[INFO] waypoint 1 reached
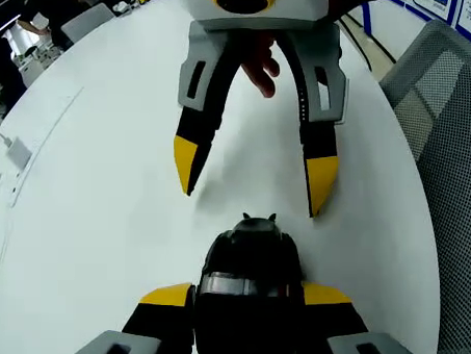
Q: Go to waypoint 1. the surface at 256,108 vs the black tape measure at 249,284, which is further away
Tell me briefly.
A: The surface at 256,108 is deeper.
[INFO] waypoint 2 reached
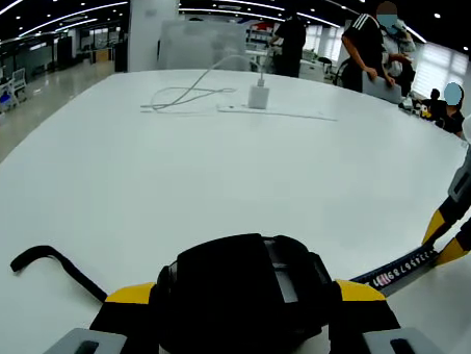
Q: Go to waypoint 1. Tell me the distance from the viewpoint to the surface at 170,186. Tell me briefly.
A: About 21.0 centimeters.
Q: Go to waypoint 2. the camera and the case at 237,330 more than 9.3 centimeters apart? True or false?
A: False.
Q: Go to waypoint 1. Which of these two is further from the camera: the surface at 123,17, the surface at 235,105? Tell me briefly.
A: I think the surface at 123,17.
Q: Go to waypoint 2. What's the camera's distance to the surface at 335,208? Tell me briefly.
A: 23.6 centimeters, roughly.
